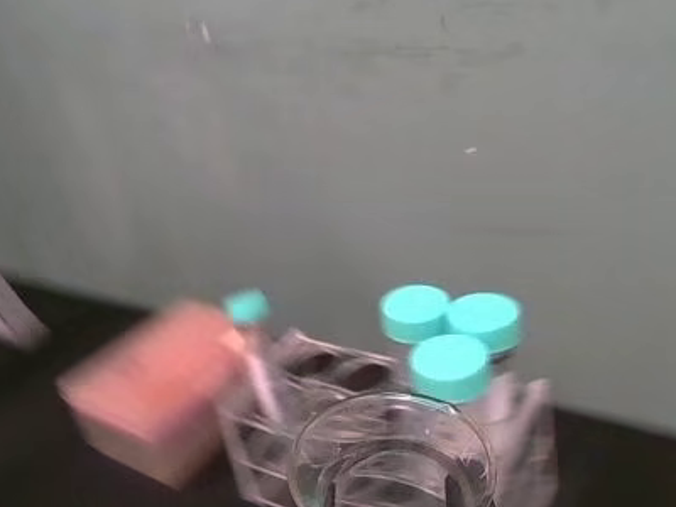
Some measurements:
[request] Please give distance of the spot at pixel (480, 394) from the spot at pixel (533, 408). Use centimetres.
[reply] approximately 6.1 cm
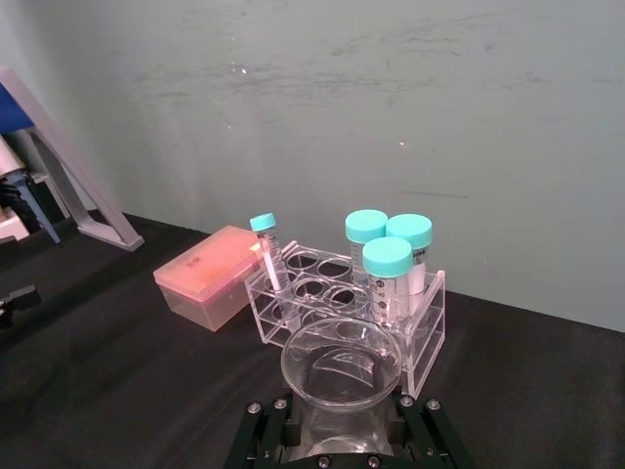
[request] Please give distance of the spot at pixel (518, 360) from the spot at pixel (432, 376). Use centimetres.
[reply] approximately 7.2 cm
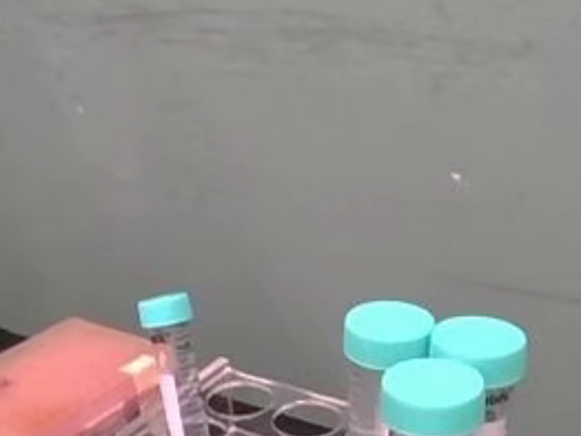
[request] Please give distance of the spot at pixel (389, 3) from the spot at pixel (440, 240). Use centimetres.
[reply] approximately 19.1 cm
